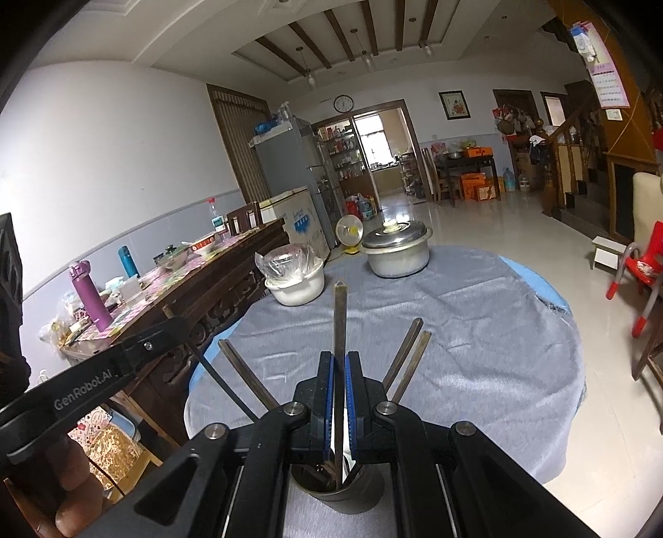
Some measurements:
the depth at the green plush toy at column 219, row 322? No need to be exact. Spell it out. not in view
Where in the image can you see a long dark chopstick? column 340, row 315
